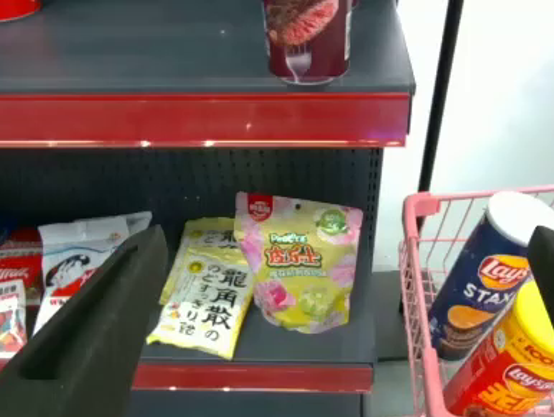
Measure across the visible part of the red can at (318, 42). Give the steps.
Actual size ≈ 6.0 cm
Edge pixels: (267, 42), (349, 42)
Size in pixels = 349 − 267 = 82 px
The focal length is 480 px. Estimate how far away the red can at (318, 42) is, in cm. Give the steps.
Depth = focal length × actual size ÷ size in pixels = 480 × 6.0 ÷ 82 = 35.1 cm
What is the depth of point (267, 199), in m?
0.625
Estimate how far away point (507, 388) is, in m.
0.373
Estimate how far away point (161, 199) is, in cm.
83.8
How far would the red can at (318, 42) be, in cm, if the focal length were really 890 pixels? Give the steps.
Depth = focal length × actual size ÷ size in pixels = 890 × 6.0 ÷ 82 = 65.1 cm
